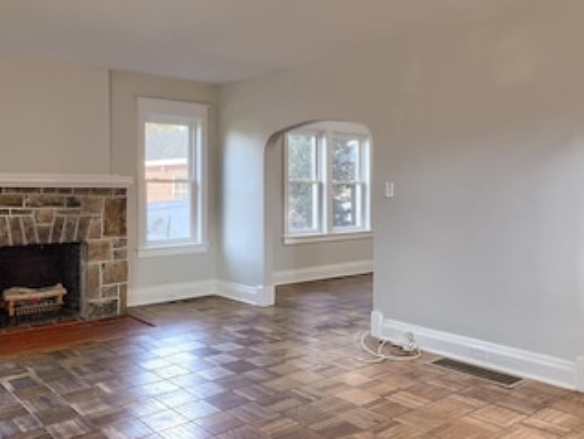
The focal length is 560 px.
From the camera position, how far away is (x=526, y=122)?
12.8 feet

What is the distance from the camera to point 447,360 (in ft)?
14.2

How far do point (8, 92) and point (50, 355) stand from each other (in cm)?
241

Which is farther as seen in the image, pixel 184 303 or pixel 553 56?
pixel 184 303

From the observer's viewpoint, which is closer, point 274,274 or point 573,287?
point 573,287

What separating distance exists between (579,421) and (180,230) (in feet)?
13.9

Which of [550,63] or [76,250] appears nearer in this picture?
[550,63]

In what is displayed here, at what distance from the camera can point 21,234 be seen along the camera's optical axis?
192 inches

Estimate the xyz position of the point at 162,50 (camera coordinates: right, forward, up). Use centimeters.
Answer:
(-115, 481, 149)

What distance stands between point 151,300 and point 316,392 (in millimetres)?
2921

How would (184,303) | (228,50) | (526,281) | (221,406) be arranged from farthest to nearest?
(184,303)
(228,50)
(526,281)
(221,406)

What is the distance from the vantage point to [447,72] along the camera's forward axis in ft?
14.0

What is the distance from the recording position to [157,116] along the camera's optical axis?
236 inches

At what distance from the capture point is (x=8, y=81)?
486cm

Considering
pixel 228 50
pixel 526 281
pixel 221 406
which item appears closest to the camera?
pixel 221 406

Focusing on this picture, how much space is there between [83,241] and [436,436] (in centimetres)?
365

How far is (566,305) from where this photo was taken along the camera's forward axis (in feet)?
12.5

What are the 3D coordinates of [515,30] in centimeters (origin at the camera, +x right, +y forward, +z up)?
(147, 389, 127)

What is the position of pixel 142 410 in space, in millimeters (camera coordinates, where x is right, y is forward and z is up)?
(-881, 3265, -1104)

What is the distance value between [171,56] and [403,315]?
302cm

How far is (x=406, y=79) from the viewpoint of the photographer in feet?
14.8

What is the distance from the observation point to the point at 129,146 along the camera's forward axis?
5.77 metres

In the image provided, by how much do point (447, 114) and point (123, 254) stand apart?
3326 millimetres
